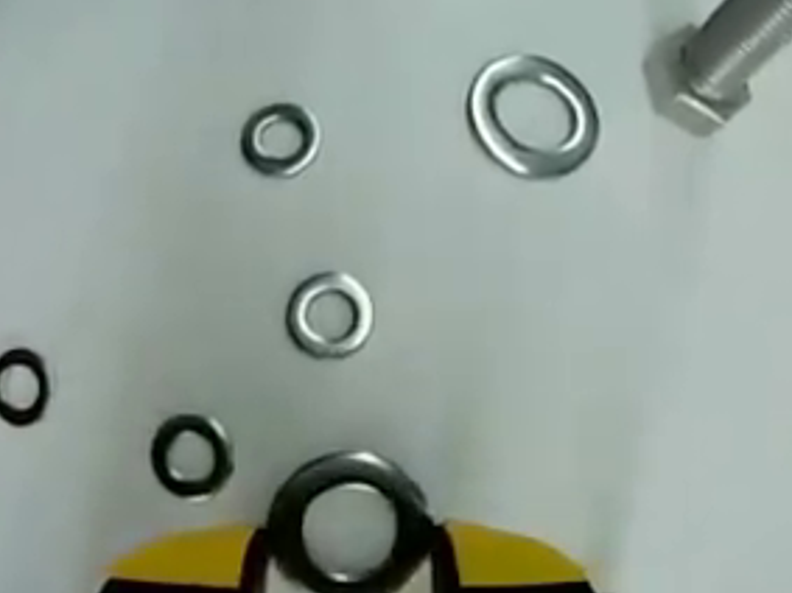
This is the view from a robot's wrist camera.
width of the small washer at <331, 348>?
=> About 19 millimeters
